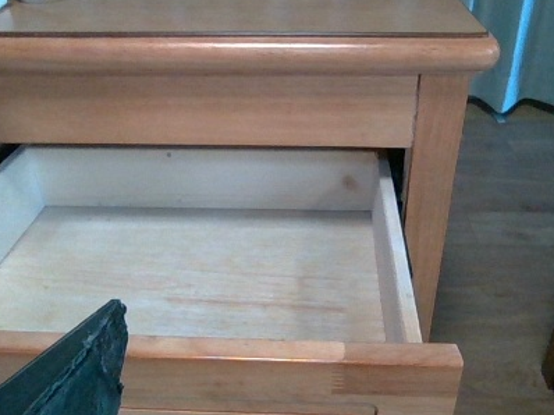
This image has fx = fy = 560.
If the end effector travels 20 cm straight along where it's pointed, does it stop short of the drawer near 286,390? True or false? False
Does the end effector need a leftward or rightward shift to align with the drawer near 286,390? left
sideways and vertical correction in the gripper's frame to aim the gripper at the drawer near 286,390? Left 1.4 cm, down 15.2 cm
